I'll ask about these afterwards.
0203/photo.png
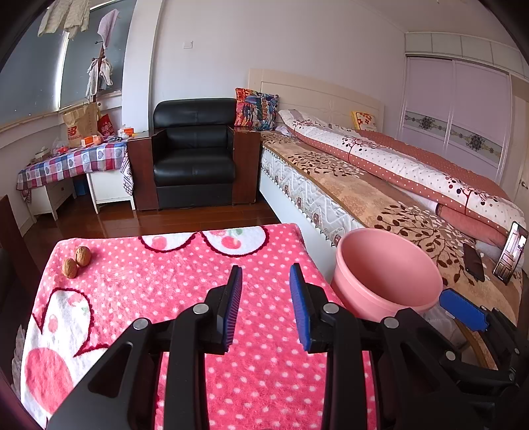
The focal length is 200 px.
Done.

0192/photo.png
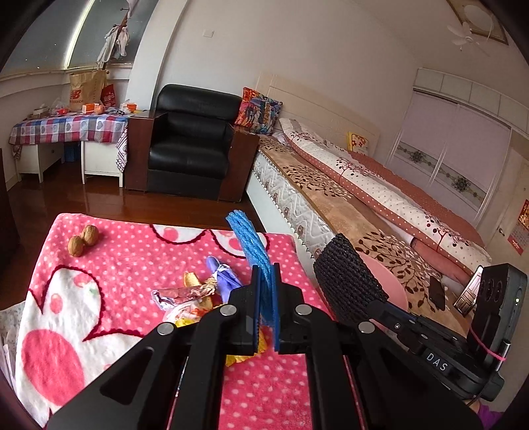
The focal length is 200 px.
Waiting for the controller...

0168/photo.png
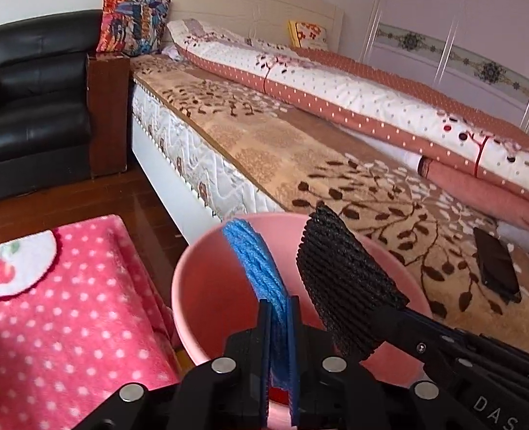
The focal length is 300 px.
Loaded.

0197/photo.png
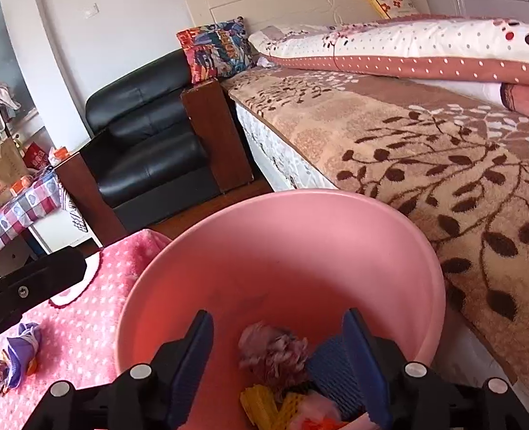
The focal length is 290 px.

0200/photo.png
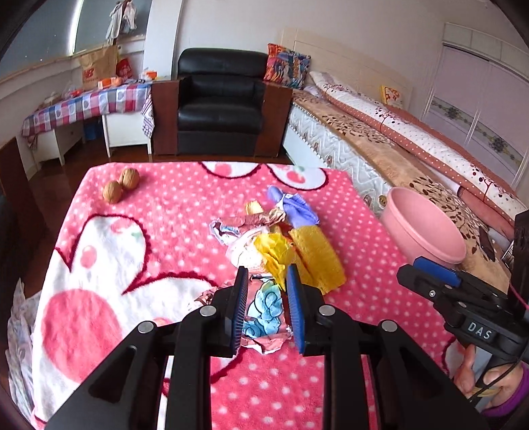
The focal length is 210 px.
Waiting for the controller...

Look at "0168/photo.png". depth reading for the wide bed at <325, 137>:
0.599 metres
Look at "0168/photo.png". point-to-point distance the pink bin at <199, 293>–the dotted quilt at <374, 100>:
0.527 metres
